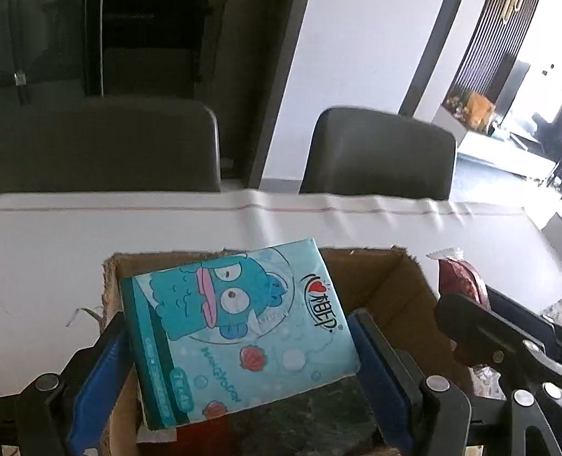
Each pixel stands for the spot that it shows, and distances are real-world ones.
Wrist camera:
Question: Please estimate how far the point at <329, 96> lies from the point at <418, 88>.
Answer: Approx. 75.4 inches.

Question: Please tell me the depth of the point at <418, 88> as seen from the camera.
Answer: Approx. 106.7 inches.

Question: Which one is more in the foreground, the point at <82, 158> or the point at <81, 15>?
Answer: The point at <82, 158>.

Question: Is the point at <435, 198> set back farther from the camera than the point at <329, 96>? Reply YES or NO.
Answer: NO.

